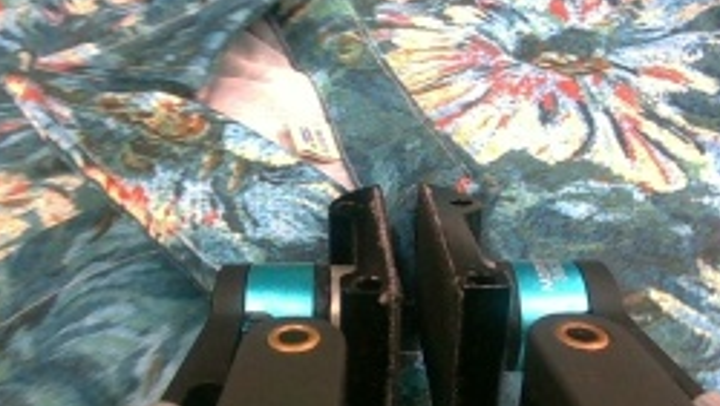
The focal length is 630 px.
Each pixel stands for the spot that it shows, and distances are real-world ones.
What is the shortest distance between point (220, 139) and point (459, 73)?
85 mm

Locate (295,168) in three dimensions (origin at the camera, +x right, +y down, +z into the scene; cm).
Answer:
(-1.9, -1.0, 17.9)

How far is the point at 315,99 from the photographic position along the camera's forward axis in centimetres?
20.8

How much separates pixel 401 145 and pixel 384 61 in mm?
49

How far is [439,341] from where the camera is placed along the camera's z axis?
0.300 feet

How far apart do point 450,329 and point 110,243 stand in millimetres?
112

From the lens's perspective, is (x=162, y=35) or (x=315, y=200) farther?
(x=162, y=35)

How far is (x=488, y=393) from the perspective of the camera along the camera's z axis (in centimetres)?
8.5

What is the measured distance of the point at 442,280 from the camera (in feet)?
0.296

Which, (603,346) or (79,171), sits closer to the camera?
(603,346)

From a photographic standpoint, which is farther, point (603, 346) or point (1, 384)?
point (1, 384)

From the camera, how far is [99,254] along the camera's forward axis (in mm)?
161

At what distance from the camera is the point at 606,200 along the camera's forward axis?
17.4 cm

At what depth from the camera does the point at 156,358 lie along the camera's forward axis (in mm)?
140

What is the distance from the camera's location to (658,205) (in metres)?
0.172

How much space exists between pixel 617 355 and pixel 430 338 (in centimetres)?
3.3

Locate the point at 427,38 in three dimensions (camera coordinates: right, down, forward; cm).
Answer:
(2.5, -6.0, 23.6)

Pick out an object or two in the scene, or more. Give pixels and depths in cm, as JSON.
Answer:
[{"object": "small label", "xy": [303, 133], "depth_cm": 19.6}]
